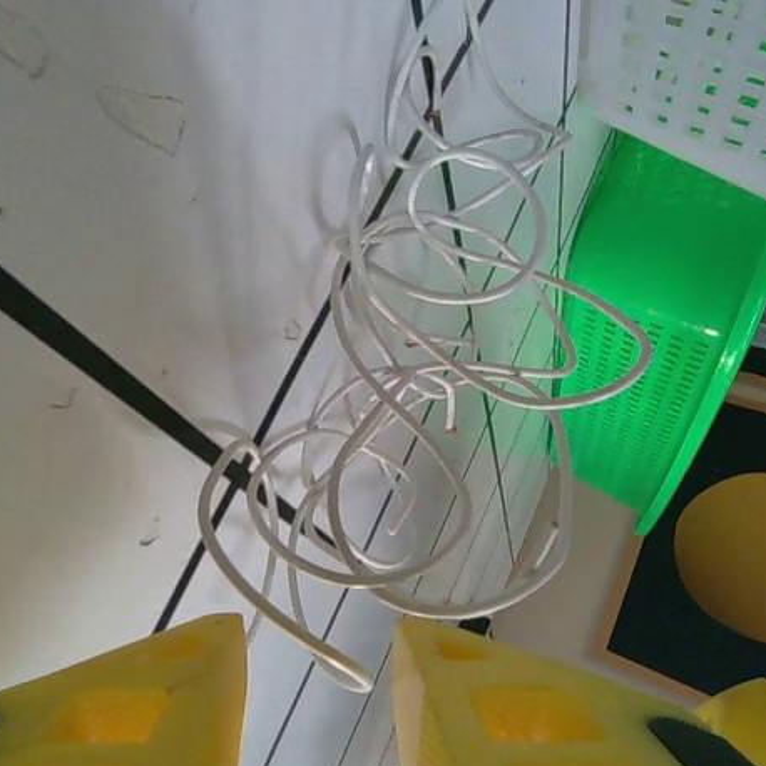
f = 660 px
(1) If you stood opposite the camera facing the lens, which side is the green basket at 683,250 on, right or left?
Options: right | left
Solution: left
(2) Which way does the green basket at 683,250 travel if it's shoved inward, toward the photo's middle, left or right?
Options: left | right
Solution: left
